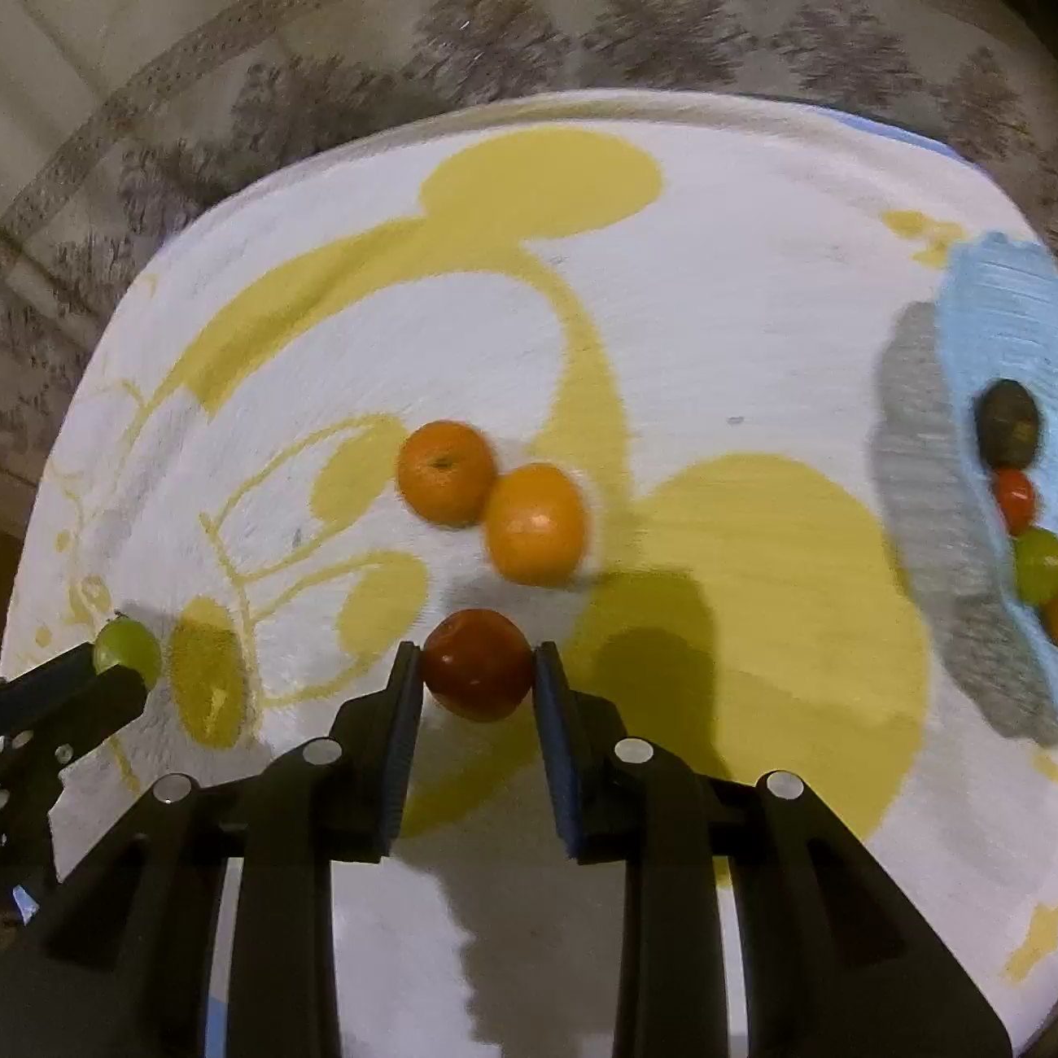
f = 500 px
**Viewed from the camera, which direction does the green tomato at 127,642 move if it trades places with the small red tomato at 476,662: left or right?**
Right.

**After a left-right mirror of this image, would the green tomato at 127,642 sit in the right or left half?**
Right.

